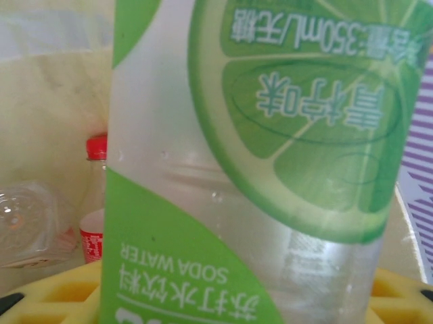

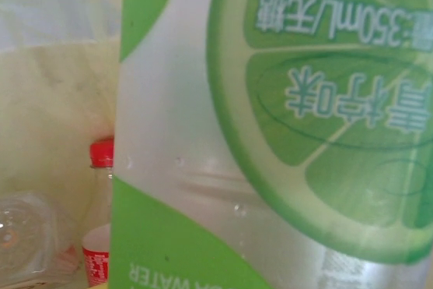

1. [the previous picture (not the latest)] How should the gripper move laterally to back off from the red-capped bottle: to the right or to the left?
Right
